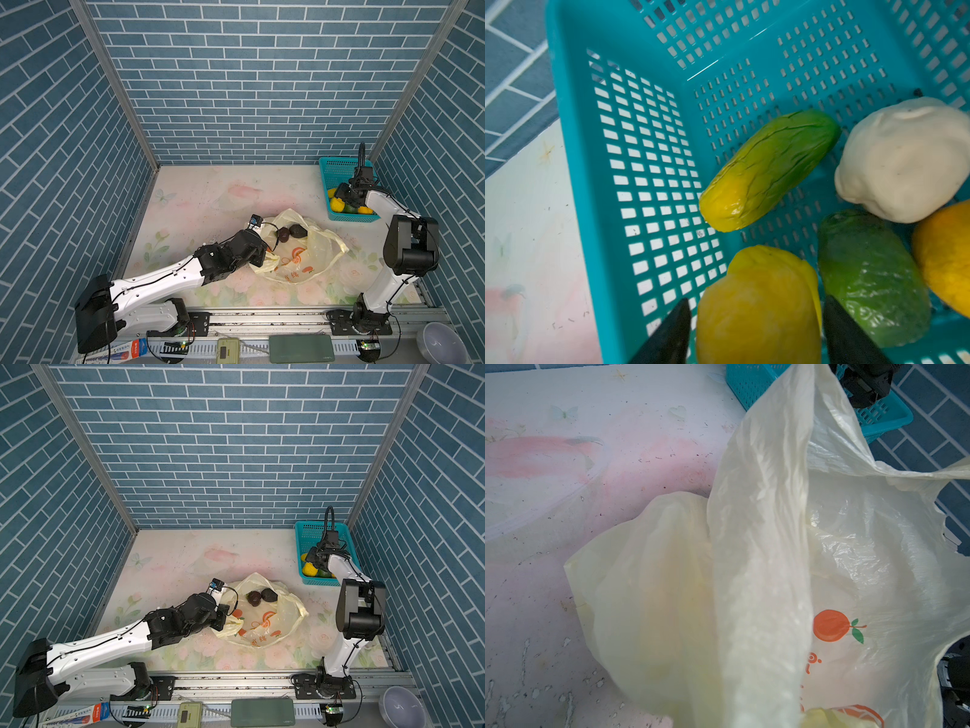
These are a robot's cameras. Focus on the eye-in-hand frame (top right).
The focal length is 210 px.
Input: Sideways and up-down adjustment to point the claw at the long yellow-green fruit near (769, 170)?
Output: You'd go 0.013 m right and 0.034 m up.
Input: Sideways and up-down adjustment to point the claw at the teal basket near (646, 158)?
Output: You'd go 0.078 m left and 0.038 m up.
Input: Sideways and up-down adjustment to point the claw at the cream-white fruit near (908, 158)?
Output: You'd go 0.082 m right and 0.053 m up.
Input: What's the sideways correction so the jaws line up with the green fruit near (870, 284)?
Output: From here, 0.066 m right.
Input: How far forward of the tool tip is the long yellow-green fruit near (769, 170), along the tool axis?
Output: About 0.071 m, forward only.
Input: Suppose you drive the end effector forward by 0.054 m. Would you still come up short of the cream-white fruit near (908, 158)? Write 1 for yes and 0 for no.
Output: 0
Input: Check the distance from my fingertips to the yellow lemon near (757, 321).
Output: The gap is 0.018 m.
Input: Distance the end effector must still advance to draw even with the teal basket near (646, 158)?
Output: 0.086 m.
